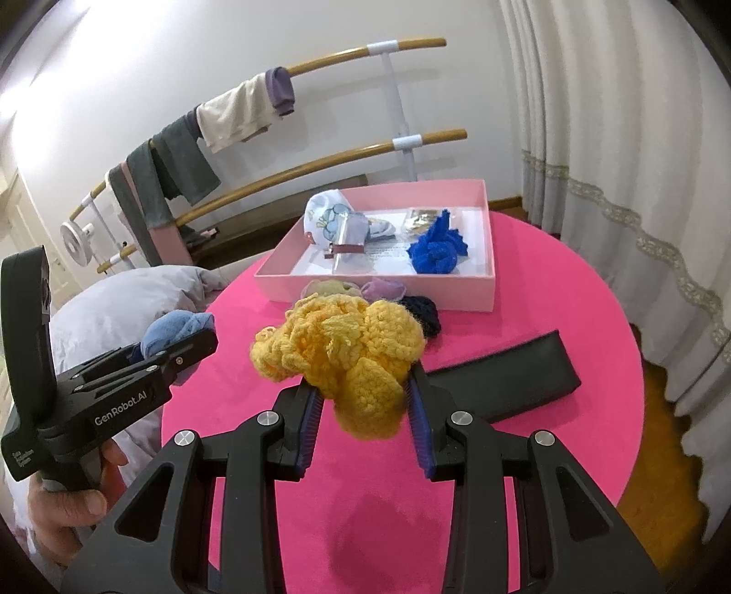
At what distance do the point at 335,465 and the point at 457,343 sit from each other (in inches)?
6.22

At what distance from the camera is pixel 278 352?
3.87 inches

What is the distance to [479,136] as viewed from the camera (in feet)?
4.650

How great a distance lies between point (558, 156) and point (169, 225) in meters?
2.034

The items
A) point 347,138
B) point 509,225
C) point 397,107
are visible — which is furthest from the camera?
point 347,138

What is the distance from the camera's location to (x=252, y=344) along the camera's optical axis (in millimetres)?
329

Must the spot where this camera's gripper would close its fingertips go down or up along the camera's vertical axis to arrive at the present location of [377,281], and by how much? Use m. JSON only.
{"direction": "up", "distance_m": 0.049}

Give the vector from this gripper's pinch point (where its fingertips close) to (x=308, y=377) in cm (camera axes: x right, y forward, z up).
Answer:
(-2.0, -3.5, 0.8)

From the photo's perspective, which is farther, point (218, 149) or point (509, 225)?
point (218, 149)

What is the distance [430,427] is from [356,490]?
0.531ft

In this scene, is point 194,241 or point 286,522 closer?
point 286,522

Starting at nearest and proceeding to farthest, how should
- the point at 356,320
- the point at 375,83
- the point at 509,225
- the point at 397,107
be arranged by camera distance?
the point at 356,320 < the point at 509,225 < the point at 397,107 < the point at 375,83

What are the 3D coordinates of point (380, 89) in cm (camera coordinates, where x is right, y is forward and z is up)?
(9.4, 121.0, 109.3)

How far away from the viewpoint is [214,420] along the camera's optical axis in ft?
0.844

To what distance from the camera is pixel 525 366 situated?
0.185m

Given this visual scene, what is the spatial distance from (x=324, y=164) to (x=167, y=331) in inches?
46.49

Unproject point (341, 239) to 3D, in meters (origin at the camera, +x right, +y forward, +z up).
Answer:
(-0.027, 0.347, 0.070)

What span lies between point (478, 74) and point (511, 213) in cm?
95.8

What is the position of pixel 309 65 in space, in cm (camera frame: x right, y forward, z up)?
(-22.9, 89.3, 98.4)

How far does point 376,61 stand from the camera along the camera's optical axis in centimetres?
109.2

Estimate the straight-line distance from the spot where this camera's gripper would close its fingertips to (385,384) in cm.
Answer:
3.7

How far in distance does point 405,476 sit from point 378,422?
0.432ft

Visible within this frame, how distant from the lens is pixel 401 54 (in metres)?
1.069

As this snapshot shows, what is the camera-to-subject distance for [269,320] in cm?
35.1

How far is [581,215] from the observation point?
3.284 ft

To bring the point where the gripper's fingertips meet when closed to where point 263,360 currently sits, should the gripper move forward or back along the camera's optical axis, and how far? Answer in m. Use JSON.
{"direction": "back", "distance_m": 0.028}

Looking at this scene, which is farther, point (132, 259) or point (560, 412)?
point (132, 259)
